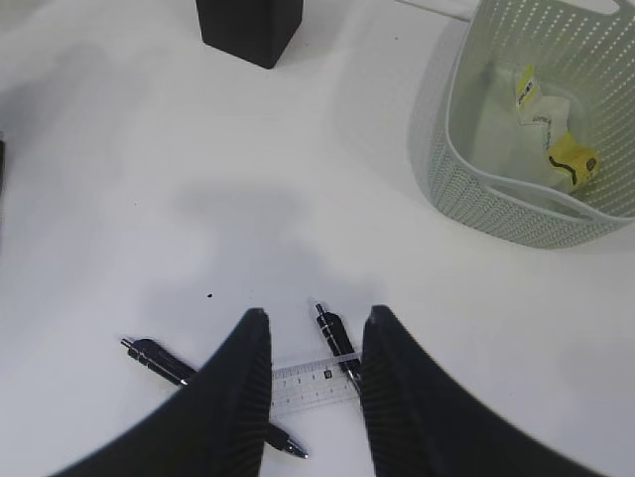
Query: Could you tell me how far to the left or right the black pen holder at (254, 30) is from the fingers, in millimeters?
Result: 44 mm to the left.
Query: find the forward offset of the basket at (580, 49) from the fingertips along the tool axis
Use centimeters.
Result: 35.9 cm.
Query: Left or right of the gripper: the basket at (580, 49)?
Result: Right.
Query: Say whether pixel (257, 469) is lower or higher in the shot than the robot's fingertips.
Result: Lower.
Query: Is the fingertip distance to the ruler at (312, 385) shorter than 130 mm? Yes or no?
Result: No.
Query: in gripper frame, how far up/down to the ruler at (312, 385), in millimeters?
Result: 166 mm down.
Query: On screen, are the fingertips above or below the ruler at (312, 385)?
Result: Above.
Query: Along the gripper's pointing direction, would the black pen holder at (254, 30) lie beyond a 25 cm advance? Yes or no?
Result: Yes.
